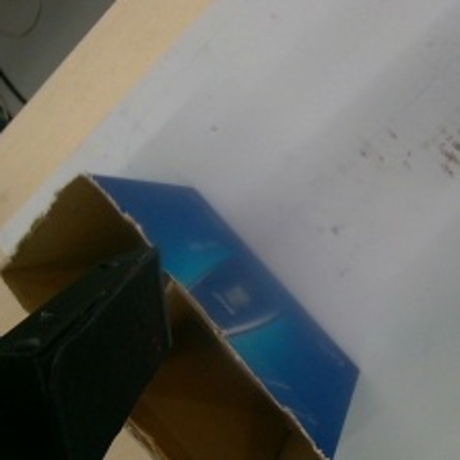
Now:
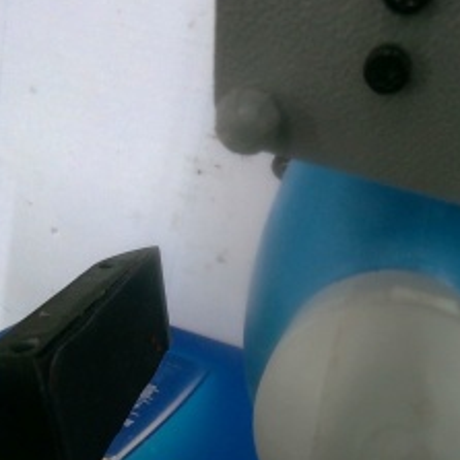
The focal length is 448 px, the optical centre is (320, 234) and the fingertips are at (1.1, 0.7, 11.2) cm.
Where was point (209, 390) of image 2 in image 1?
[282, 327]
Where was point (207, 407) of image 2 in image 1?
[279, 341]
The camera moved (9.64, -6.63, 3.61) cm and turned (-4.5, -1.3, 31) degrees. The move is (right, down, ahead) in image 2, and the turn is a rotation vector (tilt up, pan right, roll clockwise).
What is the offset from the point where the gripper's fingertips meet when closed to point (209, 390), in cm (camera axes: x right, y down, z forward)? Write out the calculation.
Match in image 1: (282, 327)
Lens distortion: small
With the camera's turn undone = (282, 327) rotated by (4.5, 1.3, -31) degrees = (336, 296)
Parallax in x = 336 − 209 = 127 px
Pixels from centre = 336 − 320 = 16 px
Depth = (focal length × move right − pixels from centre × move ahead) ÷ parallax = (448 × 9.64 − 16 × 3.61) ÷ 127 = (4318.72 − 57.76) ÷ 127 = 4260.96 ÷ 127 = 33.6 cm
Right of the camera = (x − centre x) × depth ÷ focal length = (209 − 320) × 33.6 ÷ 448 = -8.3 cm
Down from the camera = (y − centre y) × depth ÷ focal length = (390 − 234) × 33.6 ÷ 448 = 11.7 cm
From the fingertips = (right, down, depth) − fingertips = (-8.3, 11.7, 33.6) − (1.1, 0.7, 11.2) = (-9.4, 11.0, 22.4) cm
Would the fingertips close on that exact spot? no
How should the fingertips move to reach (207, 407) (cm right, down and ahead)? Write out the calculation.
Match in image 1: (279, 341)
Lens distortion: small
With the camera's turn undone = (279, 341) rotated by (4.5, 1.3, -31) degrees = (340, 309)
Parallax in x = 340 − 207 = 133 px
Pixels from centre = 340 − 320 = 20 px
Depth = (focal length × move right − pixels from centre × move ahead) ÷ parallax = (448 × 9.64 − 20 × 3.61) ÷ 133 = (4318.72 − 72.2) ÷ 133 = 4246.52 ÷ 133 = 31.9 cm
Right of the camera = (x − centre x) × depth ÷ focal length = (207 − 320) × 31.9 ÷ 448 = -8.0 cm
Down from the camera = (y − centre y) × depth ÷ focal length = (407 − 234) × 31.9 ÷ 448 = 12.3 cm
From the fingertips = (right, down, depth) − fingertips = (-8.0, 12.3, 31.9) − (1.1, 0.7, 11.2) = (-9.1, 11.6, 20.7) cm
Would the fingertips close on that exact spot? no
